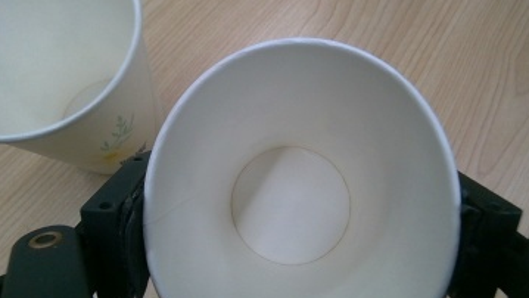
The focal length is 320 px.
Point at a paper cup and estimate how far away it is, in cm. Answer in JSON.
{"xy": [299, 202], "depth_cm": 12.0}
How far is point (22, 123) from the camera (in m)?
0.136
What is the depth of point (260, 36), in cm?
18.9
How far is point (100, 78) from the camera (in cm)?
17.4
